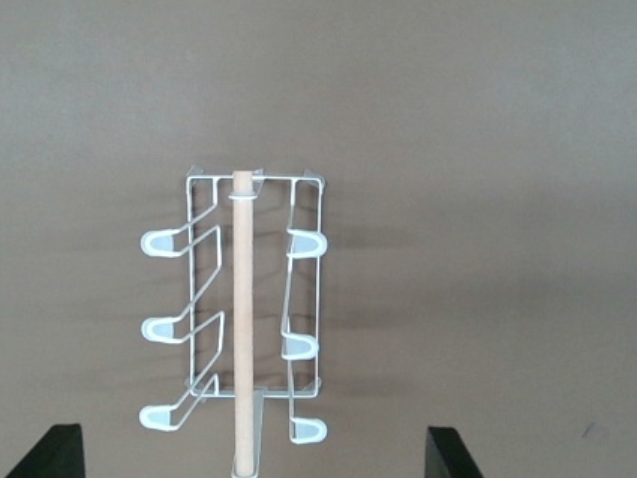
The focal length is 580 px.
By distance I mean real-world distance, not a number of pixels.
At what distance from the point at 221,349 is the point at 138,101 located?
26.3 cm

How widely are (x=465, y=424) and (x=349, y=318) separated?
17.3 cm

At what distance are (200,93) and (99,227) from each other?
167 millimetres

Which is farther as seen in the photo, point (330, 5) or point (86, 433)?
point (86, 433)

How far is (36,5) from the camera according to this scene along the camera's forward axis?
21.20 inches

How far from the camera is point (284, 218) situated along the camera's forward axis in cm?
58.1

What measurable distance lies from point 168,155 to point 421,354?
33.0 cm

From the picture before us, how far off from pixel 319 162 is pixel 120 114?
201mm

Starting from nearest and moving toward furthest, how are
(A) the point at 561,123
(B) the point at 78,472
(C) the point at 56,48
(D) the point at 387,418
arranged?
(B) the point at 78,472, (C) the point at 56,48, (A) the point at 561,123, (D) the point at 387,418

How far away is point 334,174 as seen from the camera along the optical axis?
57.8cm

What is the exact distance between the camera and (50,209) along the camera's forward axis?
1.867 feet

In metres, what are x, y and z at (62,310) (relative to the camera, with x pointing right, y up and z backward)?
(-0.265, -0.074, -0.586)

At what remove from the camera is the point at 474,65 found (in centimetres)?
56.9

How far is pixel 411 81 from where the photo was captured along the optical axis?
22.36 inches

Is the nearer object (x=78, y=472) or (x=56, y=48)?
(x=78, y=472)

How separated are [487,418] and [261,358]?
25.1 centimetres

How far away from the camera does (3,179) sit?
562mm

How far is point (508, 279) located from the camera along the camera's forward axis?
0.604 m

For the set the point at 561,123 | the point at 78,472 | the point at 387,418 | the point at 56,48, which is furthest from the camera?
the point at 387,418

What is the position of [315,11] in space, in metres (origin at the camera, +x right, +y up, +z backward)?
(-0.003, 0.217, -0.553)

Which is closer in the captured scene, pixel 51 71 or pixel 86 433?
pixel 51 71

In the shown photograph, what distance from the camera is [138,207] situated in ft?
1.882

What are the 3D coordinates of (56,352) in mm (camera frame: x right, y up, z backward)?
(-275, -119, -593)
